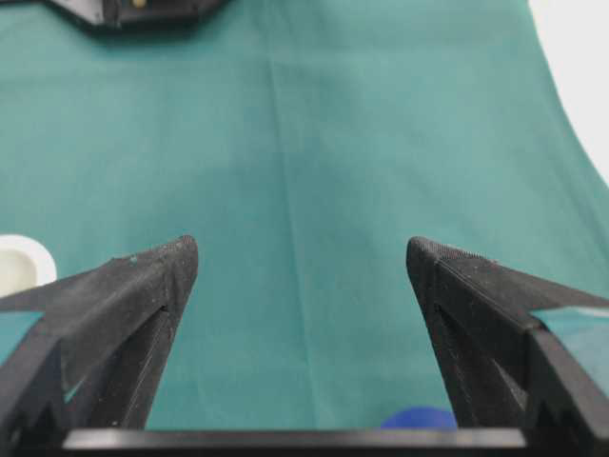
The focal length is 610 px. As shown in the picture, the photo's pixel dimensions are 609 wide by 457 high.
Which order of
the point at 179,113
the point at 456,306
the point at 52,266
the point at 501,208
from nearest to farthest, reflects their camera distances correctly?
the point at 456,306 < the point at 52,266 < the point at 501,208 < the point at 179,113

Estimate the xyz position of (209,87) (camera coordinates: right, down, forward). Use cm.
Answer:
(-6.8, -11.0, 48.7)

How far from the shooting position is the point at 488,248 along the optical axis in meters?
0.412

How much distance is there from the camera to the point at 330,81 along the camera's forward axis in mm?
494

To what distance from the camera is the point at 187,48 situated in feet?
1.675

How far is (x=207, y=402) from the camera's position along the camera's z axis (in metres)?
0.352

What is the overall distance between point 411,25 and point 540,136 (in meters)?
0.152

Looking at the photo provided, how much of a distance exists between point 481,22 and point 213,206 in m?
0.299

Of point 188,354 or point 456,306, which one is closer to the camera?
point 456,306

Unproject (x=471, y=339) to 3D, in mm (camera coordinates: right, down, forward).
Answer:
(39, 26, 134)

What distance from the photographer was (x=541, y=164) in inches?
17.81

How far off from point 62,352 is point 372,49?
0.465 metres

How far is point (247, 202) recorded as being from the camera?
42.8 cm

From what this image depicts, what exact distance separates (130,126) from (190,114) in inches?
1.83

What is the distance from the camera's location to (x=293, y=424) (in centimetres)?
34.6

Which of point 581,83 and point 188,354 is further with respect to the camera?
point 581,83

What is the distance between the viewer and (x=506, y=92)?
492 millimetres

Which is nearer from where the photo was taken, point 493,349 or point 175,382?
point 493,349

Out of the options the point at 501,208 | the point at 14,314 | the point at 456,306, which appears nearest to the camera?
the point at 14,314

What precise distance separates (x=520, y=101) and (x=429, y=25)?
109mm

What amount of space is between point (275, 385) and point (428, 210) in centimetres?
16.4

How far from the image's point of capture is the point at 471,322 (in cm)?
11.8

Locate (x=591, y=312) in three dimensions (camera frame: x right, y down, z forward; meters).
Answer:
(0.049, 0.015, 0.099)
